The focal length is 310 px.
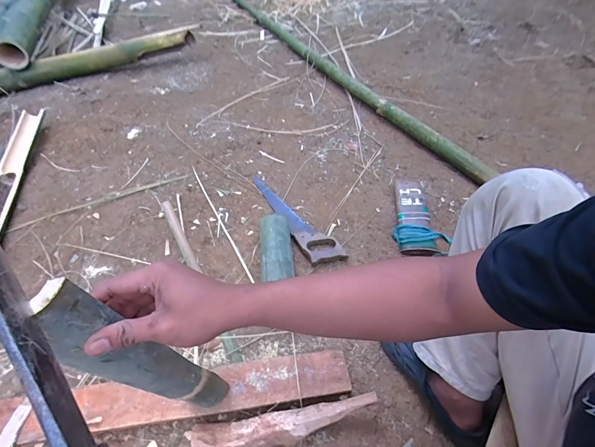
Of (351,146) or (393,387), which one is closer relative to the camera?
(393,387)

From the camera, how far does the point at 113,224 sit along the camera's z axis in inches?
36.87

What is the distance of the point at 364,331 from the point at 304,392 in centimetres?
37.2

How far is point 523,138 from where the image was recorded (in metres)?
1.141

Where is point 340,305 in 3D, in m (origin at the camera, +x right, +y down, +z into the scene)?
(0.043, 0.082, 0.317)

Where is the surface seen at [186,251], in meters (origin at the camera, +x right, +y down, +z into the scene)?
(-0.291, 0.072, 0.820)

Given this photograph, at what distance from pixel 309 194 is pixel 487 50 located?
1.318m

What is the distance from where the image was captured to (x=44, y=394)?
167mm

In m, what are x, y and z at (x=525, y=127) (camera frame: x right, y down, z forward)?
(0.848, -0.358, 1.167)

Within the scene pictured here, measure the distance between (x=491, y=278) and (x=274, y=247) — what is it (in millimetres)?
549

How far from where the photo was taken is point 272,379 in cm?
63.8

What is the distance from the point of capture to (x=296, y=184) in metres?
1.050

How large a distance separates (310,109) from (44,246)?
3.513 ft

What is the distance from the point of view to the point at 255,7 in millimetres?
2171

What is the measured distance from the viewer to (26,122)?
49.20 inches

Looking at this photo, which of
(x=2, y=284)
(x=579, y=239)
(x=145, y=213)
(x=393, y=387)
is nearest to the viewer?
(x=2, y=284)

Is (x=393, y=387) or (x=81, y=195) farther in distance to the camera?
(x=81, y=195)

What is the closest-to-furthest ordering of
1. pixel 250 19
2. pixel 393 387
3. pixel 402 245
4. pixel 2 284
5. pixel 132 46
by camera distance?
pixel 2 284 → pixel 393 387 → pixel 402 245 → pixel 132 46 → pixel 250 19

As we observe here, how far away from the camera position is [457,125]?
1.190 m

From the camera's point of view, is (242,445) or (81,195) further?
(81,195)

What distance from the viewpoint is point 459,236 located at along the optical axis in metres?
0.506

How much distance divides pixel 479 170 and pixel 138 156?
1.167 metres

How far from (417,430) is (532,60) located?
67.69 inches
